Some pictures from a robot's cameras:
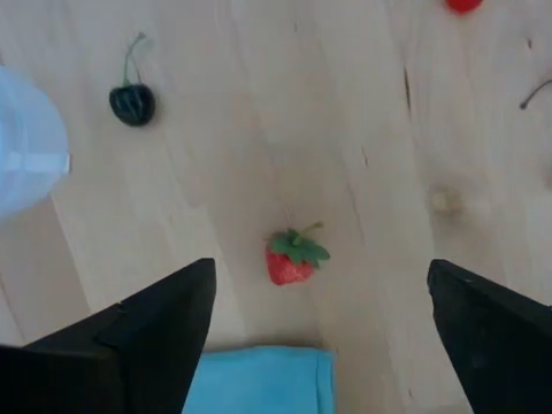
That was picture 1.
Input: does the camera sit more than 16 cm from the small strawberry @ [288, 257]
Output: yes
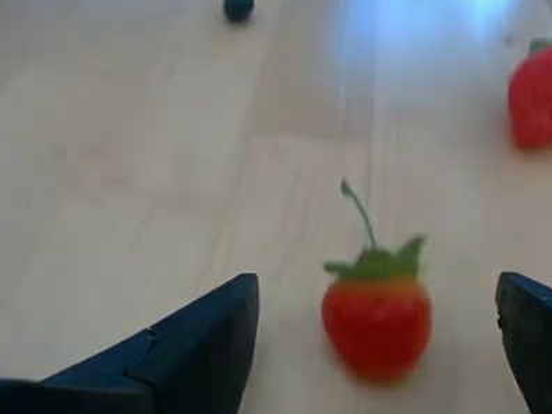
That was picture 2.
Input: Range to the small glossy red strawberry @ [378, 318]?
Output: 10.5 cm
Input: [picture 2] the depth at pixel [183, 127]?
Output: 17.7 cm
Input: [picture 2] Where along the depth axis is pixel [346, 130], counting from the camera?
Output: 17.7 cm
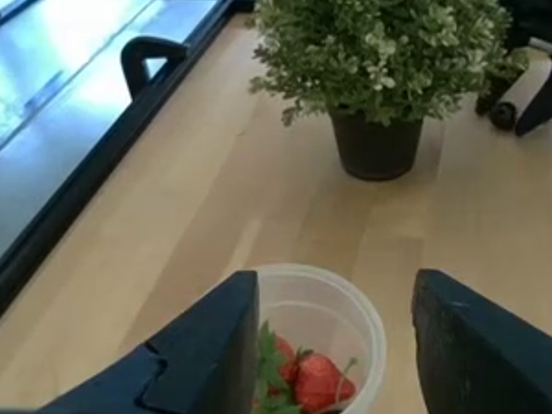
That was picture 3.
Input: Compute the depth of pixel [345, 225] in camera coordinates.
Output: 46.9 cm
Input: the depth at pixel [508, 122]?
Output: 53.3 cm
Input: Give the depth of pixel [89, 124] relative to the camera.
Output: 215.3 cm
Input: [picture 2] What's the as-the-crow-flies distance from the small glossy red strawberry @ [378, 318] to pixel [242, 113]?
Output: 10.8 cm
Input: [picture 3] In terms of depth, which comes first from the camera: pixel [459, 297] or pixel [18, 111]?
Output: pixel [459, 297]
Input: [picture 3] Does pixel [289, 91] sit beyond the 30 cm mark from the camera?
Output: yes
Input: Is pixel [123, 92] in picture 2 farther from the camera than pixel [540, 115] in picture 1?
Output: no
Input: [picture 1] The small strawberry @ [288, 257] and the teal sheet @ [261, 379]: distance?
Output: 8.1 cm
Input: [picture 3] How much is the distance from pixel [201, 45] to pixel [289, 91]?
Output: 30.8 cm
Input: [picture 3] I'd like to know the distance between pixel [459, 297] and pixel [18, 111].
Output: 241.6 cm
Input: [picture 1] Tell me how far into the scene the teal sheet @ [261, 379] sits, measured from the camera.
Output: 23.5 cm
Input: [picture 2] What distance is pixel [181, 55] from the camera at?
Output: 21.1 cm
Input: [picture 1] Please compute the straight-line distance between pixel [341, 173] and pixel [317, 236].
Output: 4.4 cm
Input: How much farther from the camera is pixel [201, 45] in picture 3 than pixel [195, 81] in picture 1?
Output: 46.7 cm
